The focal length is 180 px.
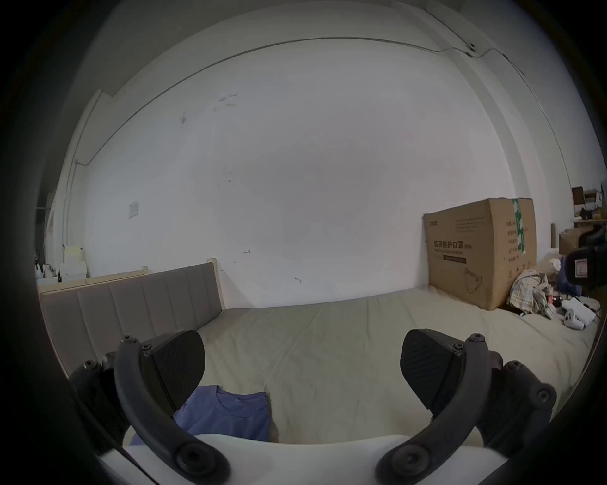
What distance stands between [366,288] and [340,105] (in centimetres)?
139.7

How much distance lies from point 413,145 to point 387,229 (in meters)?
0.710

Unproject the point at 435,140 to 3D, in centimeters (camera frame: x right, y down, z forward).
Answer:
(106.5, -82.8, 103.6)

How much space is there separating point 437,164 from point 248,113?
1586 millimetres

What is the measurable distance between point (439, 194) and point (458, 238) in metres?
0.504

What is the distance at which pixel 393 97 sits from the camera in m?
1.064

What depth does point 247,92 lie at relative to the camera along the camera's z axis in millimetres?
1208

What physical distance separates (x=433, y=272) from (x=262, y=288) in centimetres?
119.4

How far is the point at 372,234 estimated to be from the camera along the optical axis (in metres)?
1.123

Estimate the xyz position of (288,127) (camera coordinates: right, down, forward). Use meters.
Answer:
(-0.120, -0.874, 1.173)

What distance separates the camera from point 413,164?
107.4cm

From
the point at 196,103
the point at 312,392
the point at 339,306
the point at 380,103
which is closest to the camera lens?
the point at 312,392

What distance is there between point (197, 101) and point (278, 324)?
7.202 ft

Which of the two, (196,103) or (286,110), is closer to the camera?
(286,110)

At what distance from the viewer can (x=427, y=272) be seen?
3.554ft

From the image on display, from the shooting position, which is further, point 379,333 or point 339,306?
point 339,306

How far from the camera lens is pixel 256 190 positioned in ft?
3.933

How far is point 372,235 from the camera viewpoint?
1.123 m

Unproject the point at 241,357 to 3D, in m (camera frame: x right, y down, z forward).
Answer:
(-0.238, 0.435, 0.564)

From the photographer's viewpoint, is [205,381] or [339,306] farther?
[339,306]

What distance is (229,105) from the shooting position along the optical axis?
4.022 ft

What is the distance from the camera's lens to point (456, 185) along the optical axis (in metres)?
1.028

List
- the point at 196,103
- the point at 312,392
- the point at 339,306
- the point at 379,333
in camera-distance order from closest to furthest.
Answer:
the point at 312,392 → the point at 379,333 → the point at 339,306 → the point at 196,103
